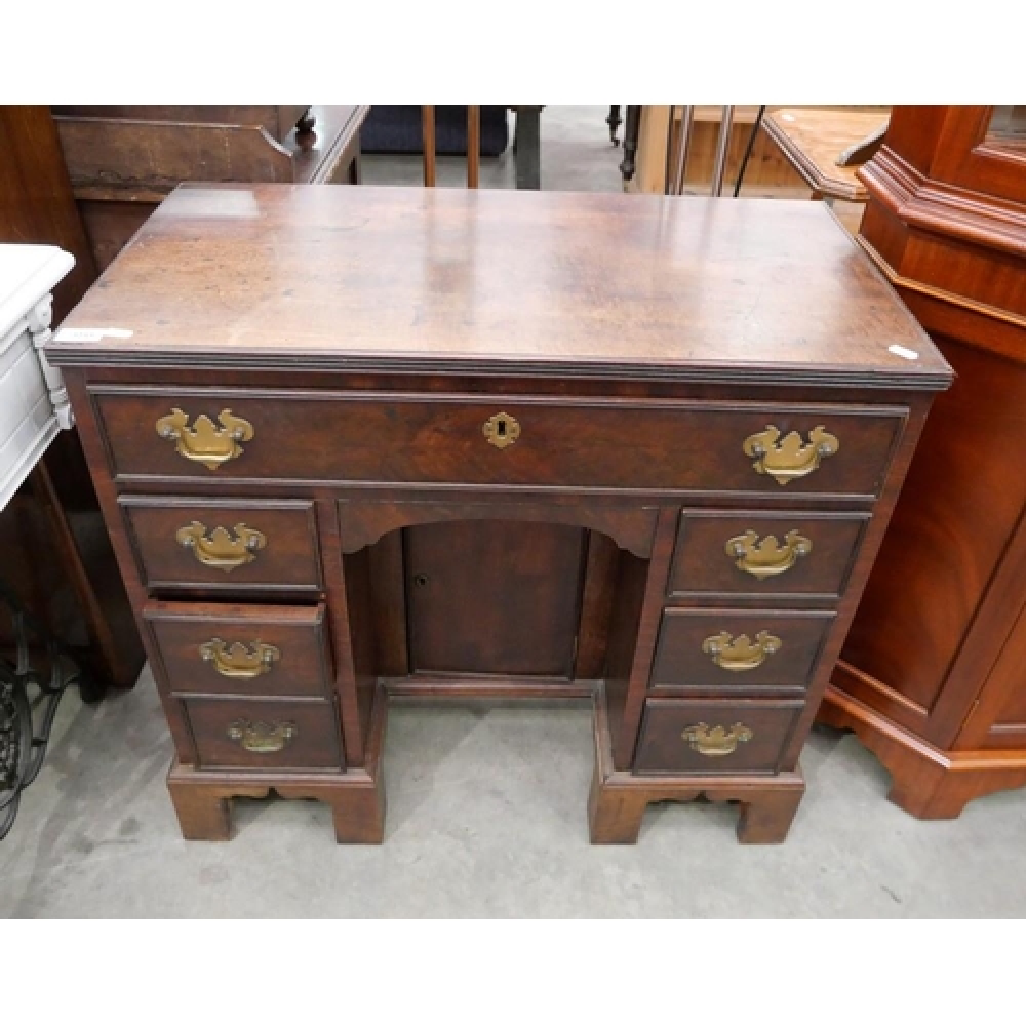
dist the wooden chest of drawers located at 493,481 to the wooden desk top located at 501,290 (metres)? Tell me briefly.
0.19 metres or so.
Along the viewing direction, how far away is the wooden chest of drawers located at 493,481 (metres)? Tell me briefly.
1.36 metres or so.
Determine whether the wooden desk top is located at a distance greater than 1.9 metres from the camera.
No
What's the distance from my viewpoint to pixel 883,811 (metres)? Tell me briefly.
1.81 metres.
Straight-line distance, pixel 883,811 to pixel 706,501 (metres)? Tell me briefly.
About 0.66 metres.
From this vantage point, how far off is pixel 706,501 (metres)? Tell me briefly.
1.38 metres, roughly.
